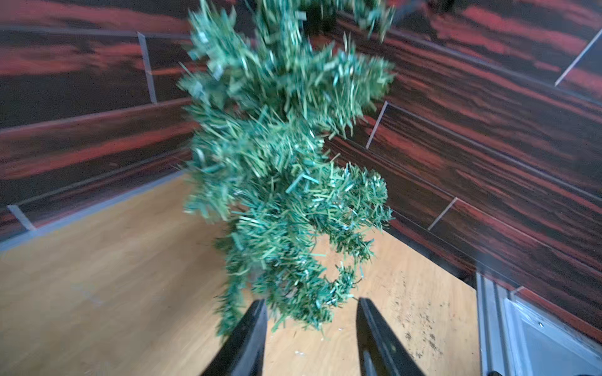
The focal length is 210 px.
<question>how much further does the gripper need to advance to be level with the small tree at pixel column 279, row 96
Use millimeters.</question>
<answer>74</answer>
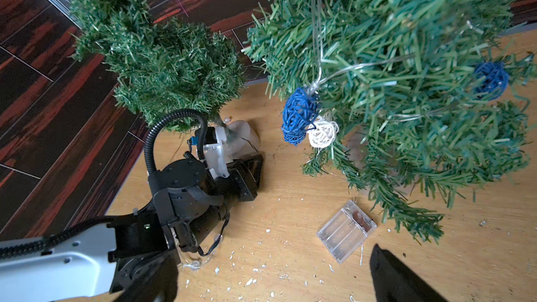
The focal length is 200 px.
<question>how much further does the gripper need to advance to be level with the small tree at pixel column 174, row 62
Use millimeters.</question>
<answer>259</answer>
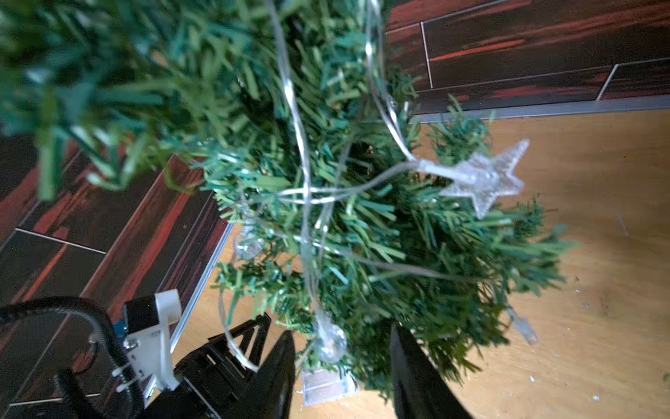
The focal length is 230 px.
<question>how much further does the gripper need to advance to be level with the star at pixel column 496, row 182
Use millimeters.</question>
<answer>24</answer>
